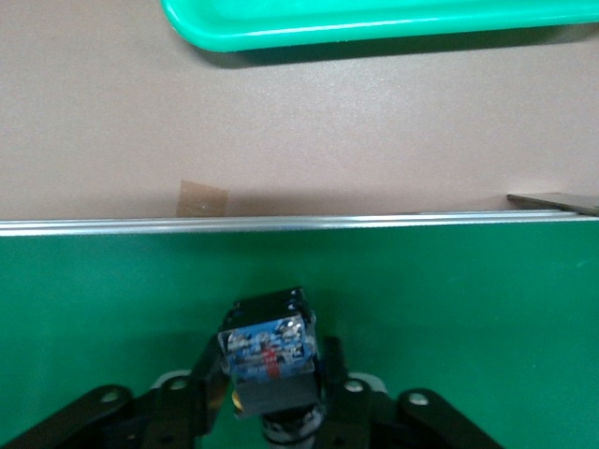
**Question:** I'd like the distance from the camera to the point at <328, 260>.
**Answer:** 155 mm

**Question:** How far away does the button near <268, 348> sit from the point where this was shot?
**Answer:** 132 mm

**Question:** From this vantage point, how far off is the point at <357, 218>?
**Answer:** 161 mm

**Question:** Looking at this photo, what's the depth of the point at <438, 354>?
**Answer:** 164 mm

